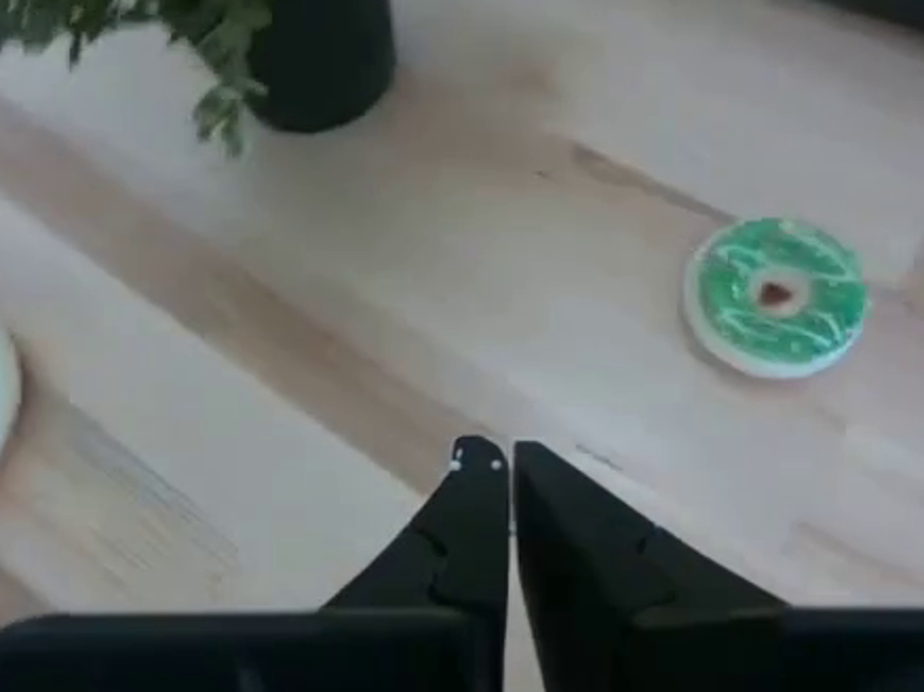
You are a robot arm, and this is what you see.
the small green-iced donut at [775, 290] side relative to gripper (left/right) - right
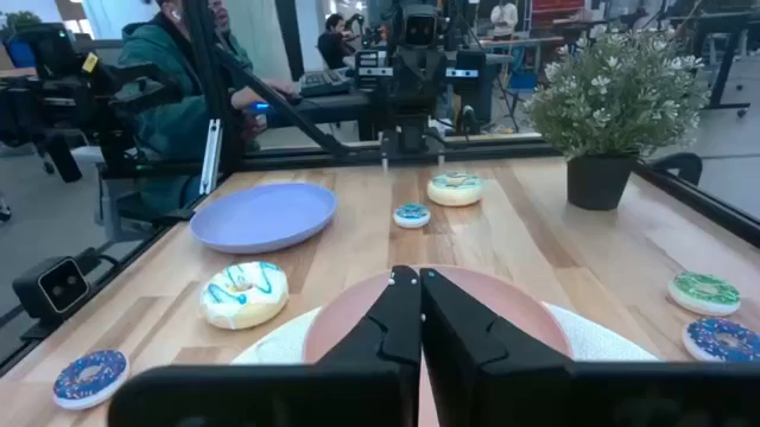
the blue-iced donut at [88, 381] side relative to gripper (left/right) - left
